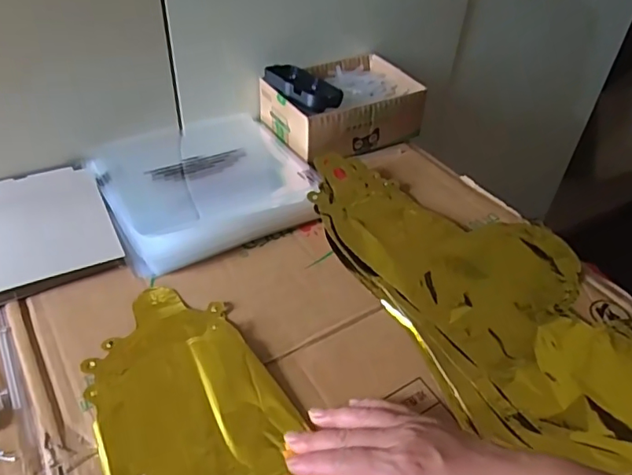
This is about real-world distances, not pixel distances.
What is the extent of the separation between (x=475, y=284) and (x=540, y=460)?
0.211m

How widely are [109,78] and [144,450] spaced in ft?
1.782

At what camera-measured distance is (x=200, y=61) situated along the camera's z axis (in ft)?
2.323

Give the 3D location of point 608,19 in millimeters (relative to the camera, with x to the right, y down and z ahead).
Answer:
(646, -482, 1171)

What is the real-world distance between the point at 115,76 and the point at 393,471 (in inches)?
25.47

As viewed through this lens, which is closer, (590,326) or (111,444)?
(111,444)

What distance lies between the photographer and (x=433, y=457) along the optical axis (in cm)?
32.4

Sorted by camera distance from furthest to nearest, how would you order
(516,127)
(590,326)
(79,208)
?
(516,127) → (79,208) → (590,326)

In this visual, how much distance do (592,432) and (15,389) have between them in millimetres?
459

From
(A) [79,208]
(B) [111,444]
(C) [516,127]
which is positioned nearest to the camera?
(B) [111,444]

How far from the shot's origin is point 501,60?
1.378 metres

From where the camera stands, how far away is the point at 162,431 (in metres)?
0.398

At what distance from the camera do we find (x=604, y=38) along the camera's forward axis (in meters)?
1.191

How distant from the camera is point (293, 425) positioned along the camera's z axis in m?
0.401

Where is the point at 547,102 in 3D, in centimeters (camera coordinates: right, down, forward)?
(58.3, -33.9, 133.5)

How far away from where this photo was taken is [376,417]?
0.373 metres

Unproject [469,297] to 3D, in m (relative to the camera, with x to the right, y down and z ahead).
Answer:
(0.148, 0.058, 0.511)

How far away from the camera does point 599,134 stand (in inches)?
53.09

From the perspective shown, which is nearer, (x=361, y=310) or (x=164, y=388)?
(x=164, y=388)

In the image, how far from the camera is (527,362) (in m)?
0.469

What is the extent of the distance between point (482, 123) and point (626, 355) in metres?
1.083

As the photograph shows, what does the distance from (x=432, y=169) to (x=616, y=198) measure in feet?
3.386

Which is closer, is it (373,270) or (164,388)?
(164,388)
